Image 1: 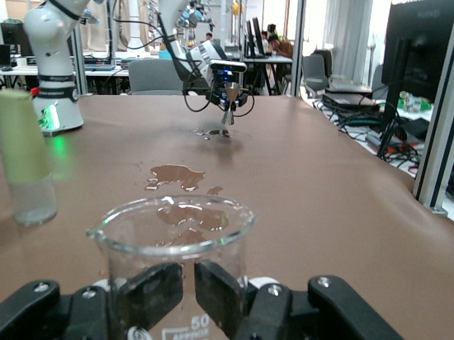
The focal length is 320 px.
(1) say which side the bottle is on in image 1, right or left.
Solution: left
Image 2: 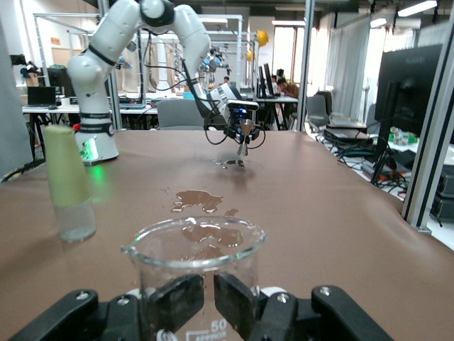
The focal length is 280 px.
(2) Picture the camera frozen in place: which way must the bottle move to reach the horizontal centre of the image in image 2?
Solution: right
